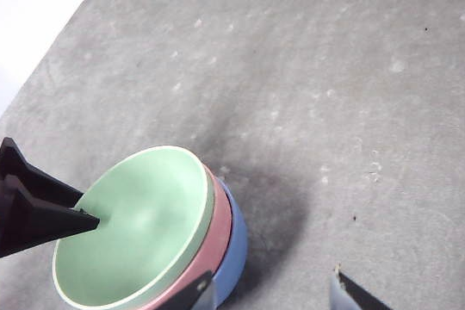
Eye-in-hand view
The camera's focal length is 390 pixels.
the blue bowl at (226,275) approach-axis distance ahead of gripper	15 cm.
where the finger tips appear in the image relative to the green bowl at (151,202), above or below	Below.
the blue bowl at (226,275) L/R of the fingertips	Left.
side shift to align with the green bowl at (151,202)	Left by 12 cm.
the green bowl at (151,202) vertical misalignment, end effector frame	Down by 6 cm.
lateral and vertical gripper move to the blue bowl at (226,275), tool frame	Left by 4 cm; down by 9 cm.
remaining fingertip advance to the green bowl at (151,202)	24 cm.
